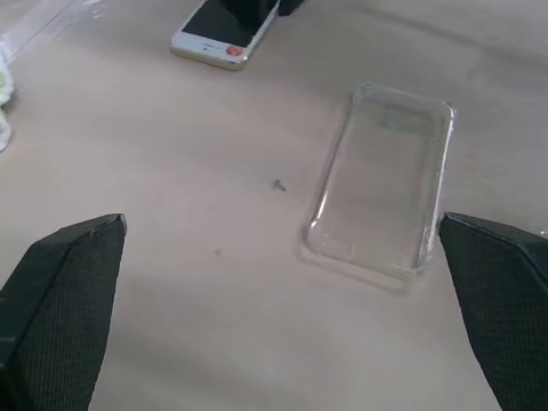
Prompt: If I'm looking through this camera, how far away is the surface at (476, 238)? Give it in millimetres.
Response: approximately 88 millimetres

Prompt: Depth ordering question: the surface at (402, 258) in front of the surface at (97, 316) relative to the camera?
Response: no

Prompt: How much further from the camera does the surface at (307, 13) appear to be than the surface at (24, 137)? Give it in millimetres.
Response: approximately 77 millimetres

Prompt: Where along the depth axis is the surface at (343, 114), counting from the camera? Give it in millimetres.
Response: approximately 264 millimetres

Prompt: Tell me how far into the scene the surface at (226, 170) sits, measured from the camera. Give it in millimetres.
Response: approximately 237 millimetres

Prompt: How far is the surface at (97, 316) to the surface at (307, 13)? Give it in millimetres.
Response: approximately 290 millimetres

